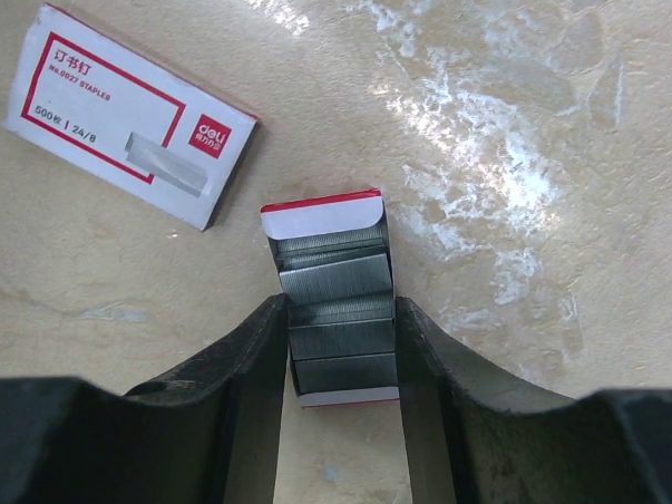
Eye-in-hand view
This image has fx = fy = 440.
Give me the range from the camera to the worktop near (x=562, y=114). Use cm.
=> I'd say 13.8 centimeters.
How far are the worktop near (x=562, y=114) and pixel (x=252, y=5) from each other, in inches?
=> Just about 4.0 inches.
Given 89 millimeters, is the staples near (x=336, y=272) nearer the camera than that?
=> no
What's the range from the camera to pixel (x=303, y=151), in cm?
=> 14.3 centimeters from the camera.
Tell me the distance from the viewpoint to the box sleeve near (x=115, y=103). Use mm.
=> Maybe 130 millimeters.
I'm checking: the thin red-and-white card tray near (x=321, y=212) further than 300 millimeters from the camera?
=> no
